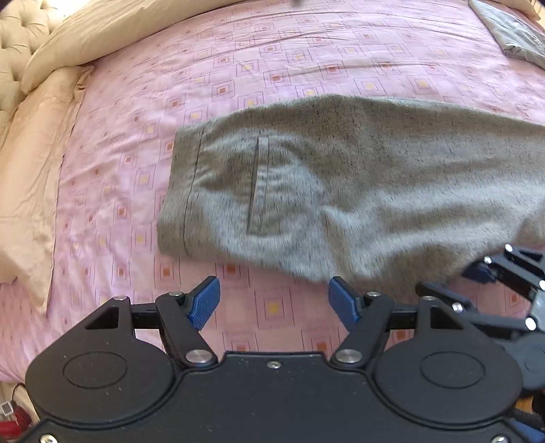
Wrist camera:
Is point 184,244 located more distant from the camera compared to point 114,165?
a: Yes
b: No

b: No

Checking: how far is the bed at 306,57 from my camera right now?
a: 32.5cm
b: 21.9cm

a: 32.5cm

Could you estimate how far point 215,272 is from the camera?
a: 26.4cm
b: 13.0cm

a: 26.4cm

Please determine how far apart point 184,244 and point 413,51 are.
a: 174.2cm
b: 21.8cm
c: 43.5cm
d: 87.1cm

c: 43.5cm

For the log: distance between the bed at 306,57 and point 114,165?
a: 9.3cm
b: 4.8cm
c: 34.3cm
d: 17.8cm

c: 34.3cm

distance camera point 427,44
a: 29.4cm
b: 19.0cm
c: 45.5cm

a: 29.4cm

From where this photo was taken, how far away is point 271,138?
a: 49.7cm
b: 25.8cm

b: 25.8cm

